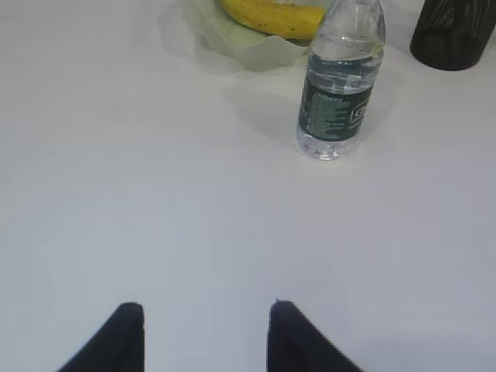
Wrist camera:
Q1. What's the distance from my viewpoint to the bottle at (345, 56)? [centimetres]
A1. 38.7 cm

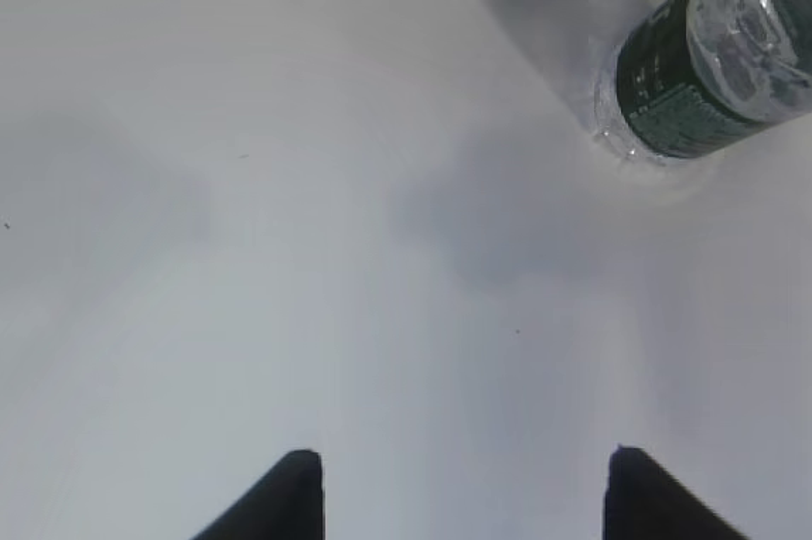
Q2. What's the distance from my viewpoint to the bottle at (712, 71)? [centimetres]
A2. 23.3 cm

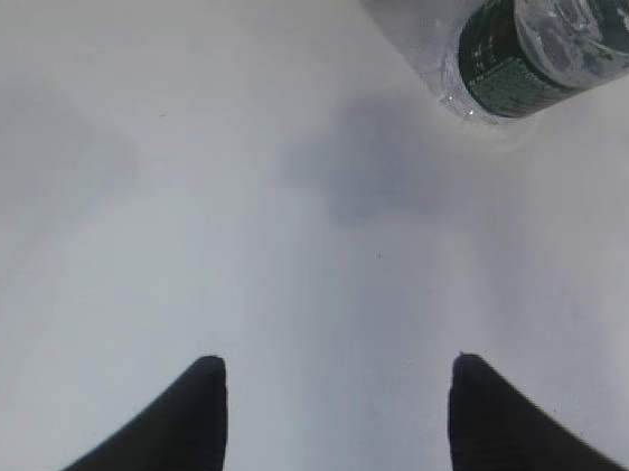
Q3. What's the distance from my viewpoint to the bottle at (526, 55)? [centimetres]
A3. 23.7 cm

